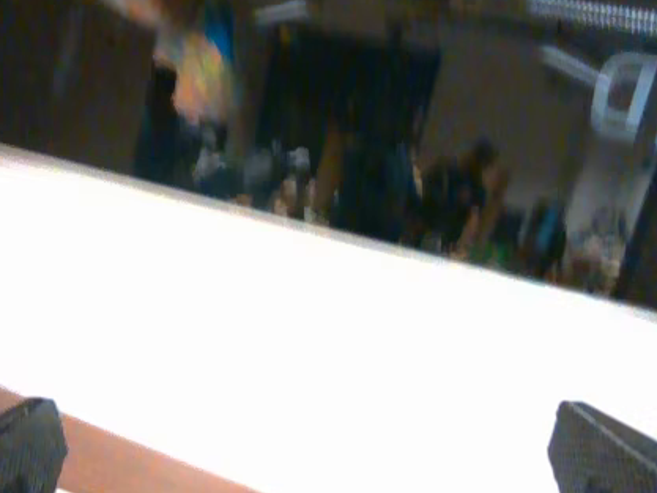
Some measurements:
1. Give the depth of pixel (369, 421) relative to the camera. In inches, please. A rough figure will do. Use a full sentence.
In this image, the depth of pixel (369, 421) is roughly 28 inches.
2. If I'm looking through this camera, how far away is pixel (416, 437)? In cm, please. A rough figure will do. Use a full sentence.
Measured from the camera, pixel (416, 437) is 70 centimetres away.
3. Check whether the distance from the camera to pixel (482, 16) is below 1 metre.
Yes
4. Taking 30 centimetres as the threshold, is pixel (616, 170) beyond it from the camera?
Yes
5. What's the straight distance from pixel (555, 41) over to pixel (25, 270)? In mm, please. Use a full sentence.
The Euclidean distance from pixel (555, 41) to pixel (25, 270) measures 868 millimetres.
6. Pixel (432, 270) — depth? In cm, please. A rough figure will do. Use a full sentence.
Seen from the camera, pixel (432, 270) lies at a depth of 67 centimetres.
